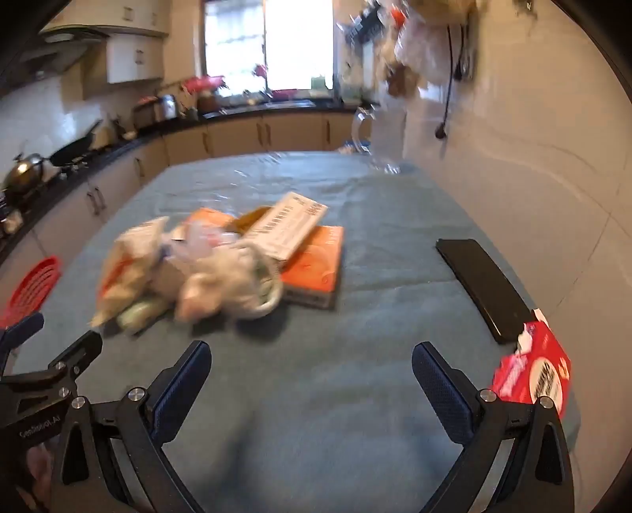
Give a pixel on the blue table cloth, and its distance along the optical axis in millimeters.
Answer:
(356, 355), 188 millimeters

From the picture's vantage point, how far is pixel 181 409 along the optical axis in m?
0.071

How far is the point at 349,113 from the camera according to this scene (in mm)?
1236

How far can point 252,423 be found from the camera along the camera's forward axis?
0.143 metres

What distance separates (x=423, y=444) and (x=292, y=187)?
1.407 feet

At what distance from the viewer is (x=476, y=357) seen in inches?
6.98

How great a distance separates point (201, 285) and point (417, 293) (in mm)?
214

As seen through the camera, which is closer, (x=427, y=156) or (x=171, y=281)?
(x=171, y=281)

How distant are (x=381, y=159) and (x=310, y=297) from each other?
43.4 cm

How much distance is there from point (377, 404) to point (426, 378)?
0.083m

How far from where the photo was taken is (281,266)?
0.723 feet

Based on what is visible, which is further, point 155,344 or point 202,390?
point 155,344

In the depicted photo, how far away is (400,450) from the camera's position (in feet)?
0.413

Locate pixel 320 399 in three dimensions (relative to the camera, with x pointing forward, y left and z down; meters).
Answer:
(0.159, -0.007, 0.093)

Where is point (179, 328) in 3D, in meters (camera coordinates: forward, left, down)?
(0.202, 0.126, 0.054)

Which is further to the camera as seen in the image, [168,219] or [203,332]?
[168,219]

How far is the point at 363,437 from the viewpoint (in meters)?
0.136

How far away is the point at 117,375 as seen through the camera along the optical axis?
0.154 m
